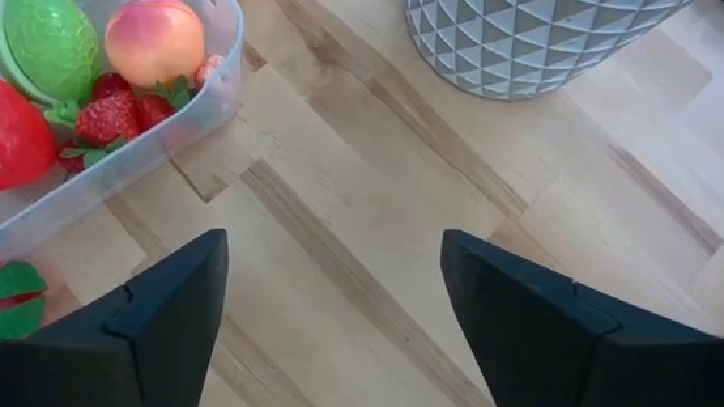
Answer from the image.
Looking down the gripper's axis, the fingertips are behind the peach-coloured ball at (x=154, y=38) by 139mm.
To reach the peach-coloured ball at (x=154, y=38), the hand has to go left.
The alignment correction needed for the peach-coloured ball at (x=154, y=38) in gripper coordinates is 91mm to the left and 44mm up.
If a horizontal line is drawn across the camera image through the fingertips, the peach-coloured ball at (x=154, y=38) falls above it.
